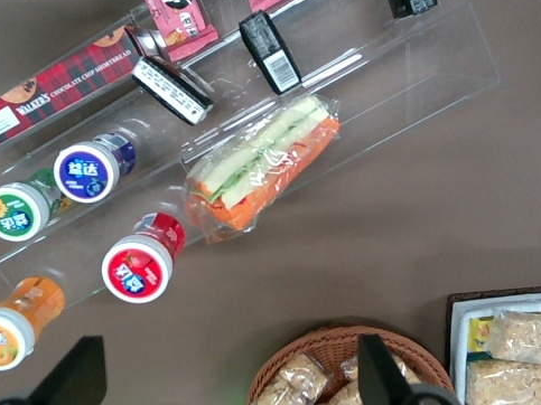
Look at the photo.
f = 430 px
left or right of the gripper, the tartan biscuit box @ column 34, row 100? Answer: left
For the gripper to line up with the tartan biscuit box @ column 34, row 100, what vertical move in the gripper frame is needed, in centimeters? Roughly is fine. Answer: up by 11
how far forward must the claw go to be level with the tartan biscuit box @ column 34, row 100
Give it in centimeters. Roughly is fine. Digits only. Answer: 29
